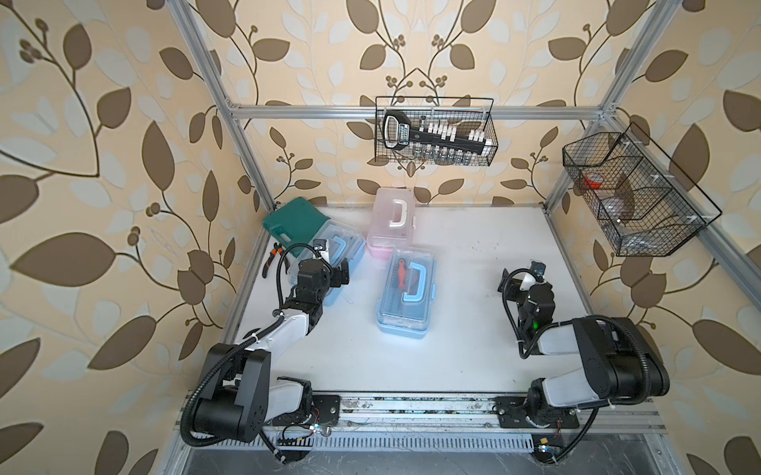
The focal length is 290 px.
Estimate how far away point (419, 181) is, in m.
1.169
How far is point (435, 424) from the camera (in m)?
0.744
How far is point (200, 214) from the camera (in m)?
0.841
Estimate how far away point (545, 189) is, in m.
1.193
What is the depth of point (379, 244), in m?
1.003
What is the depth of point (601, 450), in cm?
70.2
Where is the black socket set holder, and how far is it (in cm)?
(427, 141), 87.2 cm
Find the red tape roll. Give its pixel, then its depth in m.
(592, 181), 0.823 m
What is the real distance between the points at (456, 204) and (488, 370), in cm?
67.6
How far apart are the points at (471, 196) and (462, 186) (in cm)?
6.6
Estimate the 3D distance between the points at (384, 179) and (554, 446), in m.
0.961
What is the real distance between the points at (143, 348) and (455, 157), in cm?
92.4
